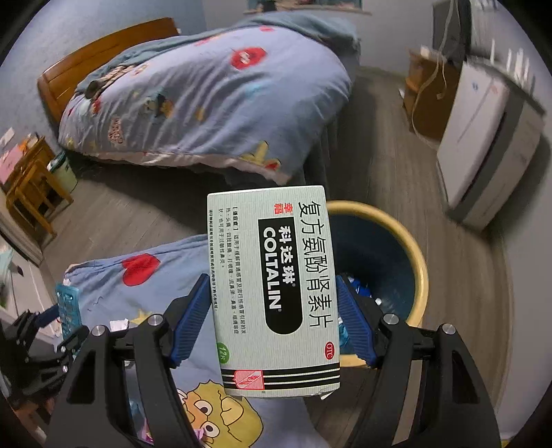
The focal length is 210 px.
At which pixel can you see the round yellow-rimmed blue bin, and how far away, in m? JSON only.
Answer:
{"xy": [386, 262], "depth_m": 0.357}

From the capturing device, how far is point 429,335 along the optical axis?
0.065 metres

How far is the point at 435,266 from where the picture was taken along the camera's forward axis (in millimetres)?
522

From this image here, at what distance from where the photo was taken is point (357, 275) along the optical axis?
456 mm

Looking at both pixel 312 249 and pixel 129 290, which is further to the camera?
pixel 129 290

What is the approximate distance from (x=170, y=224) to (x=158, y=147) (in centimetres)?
28.6

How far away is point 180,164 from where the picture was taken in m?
0.524

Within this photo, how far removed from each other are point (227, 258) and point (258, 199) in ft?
0.123

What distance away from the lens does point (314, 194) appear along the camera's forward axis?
121 mm

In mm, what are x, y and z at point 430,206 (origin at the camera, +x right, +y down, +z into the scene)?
(615, -77, 663)

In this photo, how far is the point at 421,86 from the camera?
75.2cm

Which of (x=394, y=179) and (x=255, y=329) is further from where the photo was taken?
(x=394, y=179)

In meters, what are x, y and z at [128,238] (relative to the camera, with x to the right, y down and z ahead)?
(-0.568, 0.051, 0.693)

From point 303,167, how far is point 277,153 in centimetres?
18.0

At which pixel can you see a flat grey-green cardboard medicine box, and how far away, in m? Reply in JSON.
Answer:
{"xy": [276, 289], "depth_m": 0.109}

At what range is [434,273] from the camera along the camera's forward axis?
508mm

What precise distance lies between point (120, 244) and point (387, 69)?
10.362 feet

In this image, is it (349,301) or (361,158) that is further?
(361,158)

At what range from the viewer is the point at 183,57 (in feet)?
1.358
